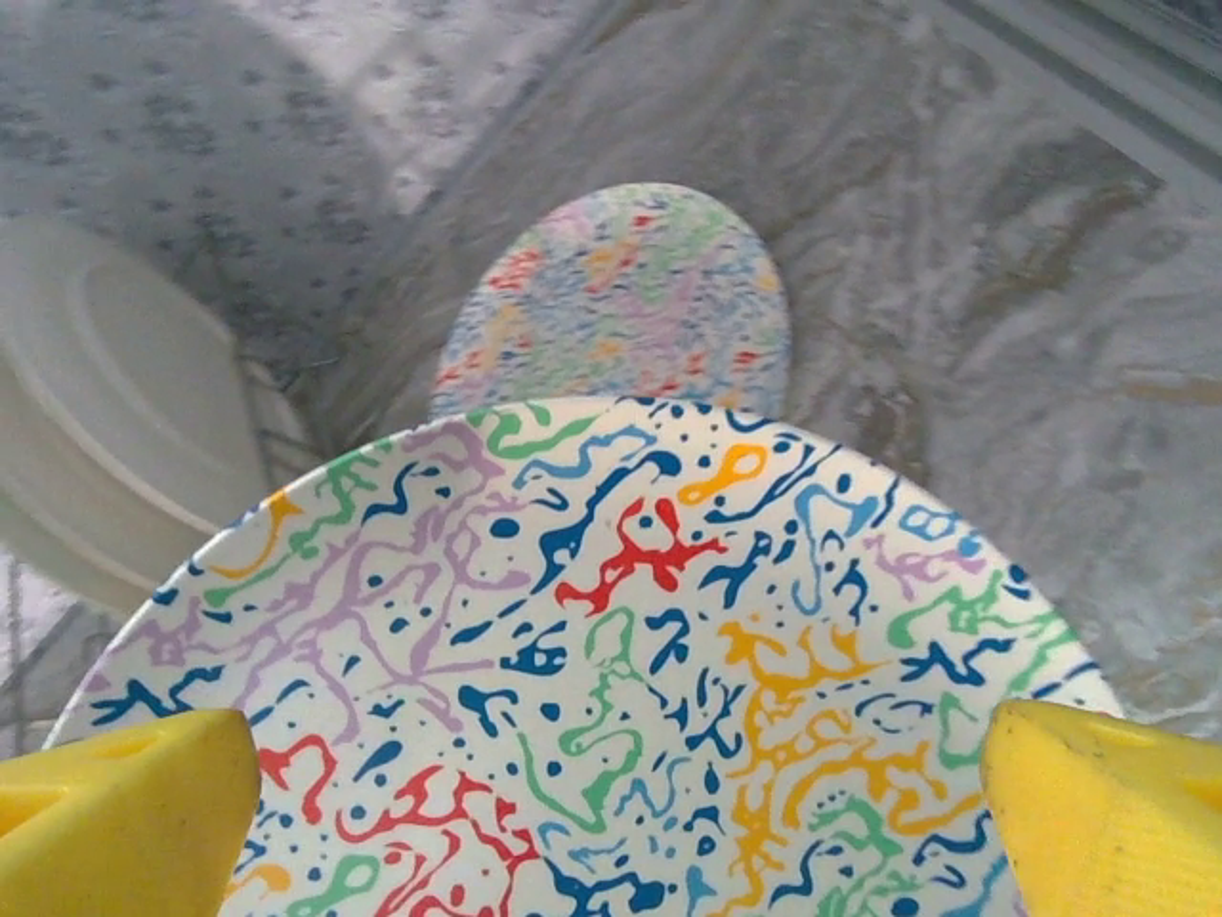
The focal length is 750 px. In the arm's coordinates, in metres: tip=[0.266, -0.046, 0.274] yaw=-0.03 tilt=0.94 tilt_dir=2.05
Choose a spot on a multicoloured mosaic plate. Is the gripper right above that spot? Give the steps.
Multicoloured mosaic plate: pixel (558, 658)
Where the gripper would land: (852, 730)
Offset right in the picture ≈ -0.050 m
Offset up in the picture ≈ 0.017 m
Picture right, in the arm's axes = (cos(yaw), sin(yaw)) = (cos(-0.03), sin(-0.03)) = (1.000, -0.030)
Picture up, in the arm's axes = (-sin(yaw), cos(yaw)) = (0.030, 1.000)
Move = offset right · picture right + offset up · picture up = -0.050 · (1.000, -0.030) + 0.017 · (0.030, 1.000) = (-0.049, 0.019) m
Goal = tip + move = (0.266, -0.046) + (-0.049, 0.019) = (0.217, -0.027) m
Distance to move = √((-0.049)² + 0.019²) = 0.053 m
Lined up (within 0.02 m)? 0.053 ≥ 0.02, so no
